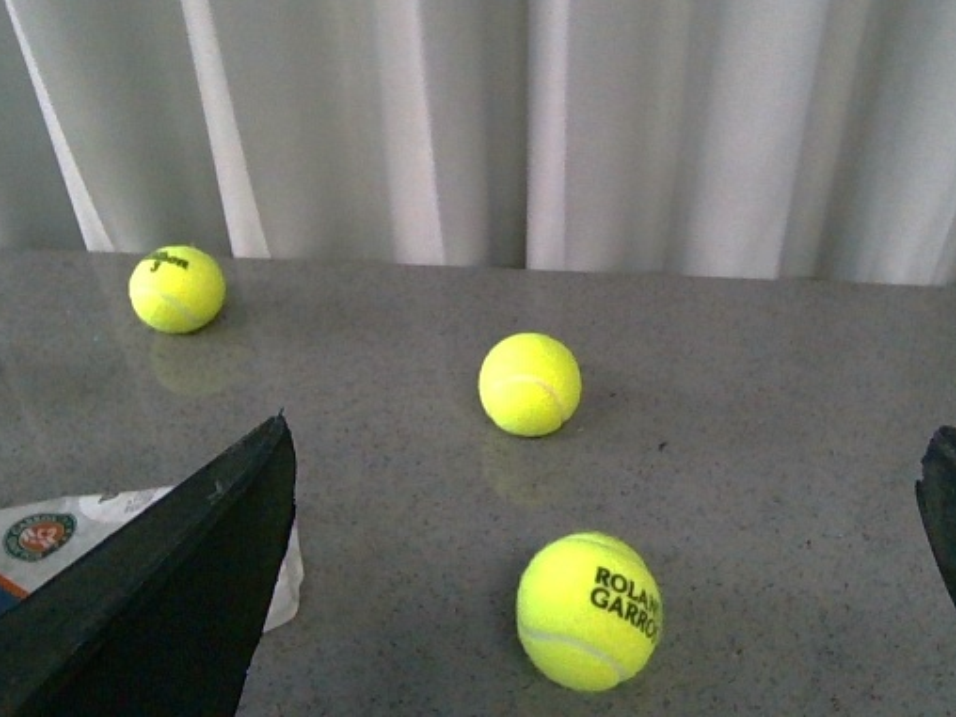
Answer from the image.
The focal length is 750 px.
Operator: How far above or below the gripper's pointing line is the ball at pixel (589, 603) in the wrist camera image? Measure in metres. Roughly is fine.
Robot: Down 0.21m
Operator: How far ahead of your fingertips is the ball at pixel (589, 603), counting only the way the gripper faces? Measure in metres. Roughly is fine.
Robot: Around 0.13m
